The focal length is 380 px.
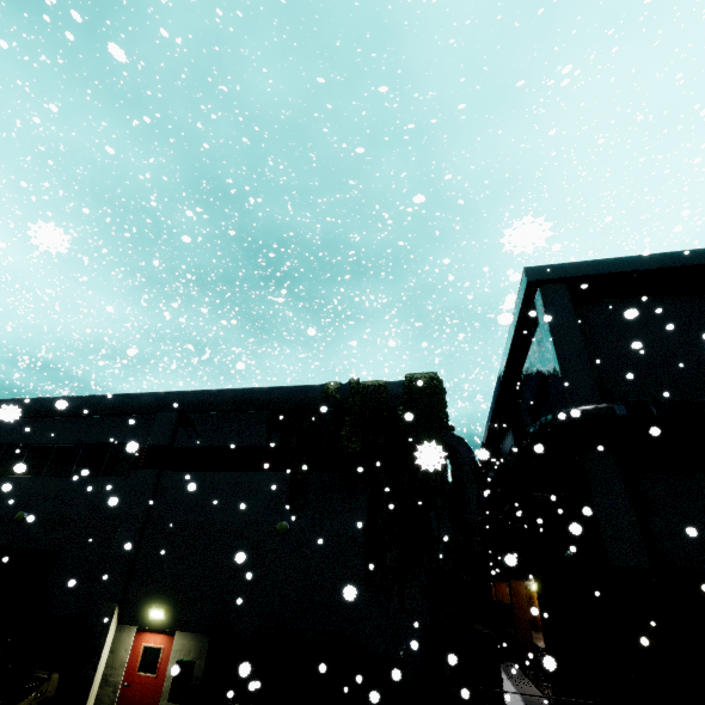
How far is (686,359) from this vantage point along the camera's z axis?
1352 cm

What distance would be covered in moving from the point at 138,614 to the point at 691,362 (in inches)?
810

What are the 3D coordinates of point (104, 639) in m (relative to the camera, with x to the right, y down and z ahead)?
(-8.04, 9.31, 12.01)

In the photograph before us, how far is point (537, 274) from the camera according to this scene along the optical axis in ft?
51.1

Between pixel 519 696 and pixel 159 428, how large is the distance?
843 inches

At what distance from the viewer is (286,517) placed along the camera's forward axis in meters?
13.1

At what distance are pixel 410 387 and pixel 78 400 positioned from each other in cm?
1539

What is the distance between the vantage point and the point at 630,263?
49.1 feet

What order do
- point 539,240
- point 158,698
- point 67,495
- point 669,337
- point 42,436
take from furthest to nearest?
1. point 42,436
2. point 67,495
3. point 669,337
4. point 158,698
5. point 539,240

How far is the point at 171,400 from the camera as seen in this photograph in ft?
53.9

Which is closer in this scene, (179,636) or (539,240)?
(539,240)

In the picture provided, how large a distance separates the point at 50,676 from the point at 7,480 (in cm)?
882

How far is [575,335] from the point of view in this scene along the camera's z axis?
14.3 meters

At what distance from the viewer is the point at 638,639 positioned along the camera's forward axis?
9658 millimetres

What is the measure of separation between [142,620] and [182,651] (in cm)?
182

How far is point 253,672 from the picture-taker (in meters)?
11.1

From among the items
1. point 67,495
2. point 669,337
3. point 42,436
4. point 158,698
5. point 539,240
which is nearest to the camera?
point 539,240

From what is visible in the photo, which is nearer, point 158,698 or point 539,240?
point 539,240

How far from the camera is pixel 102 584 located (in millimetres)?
12937

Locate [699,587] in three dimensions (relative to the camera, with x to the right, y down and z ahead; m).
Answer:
(9.24, 6.27, 10.34)

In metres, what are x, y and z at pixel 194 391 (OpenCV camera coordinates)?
(-6.92, 1.71, 16.45)

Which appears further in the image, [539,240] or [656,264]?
[656,264]

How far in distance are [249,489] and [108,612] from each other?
588 centimetres
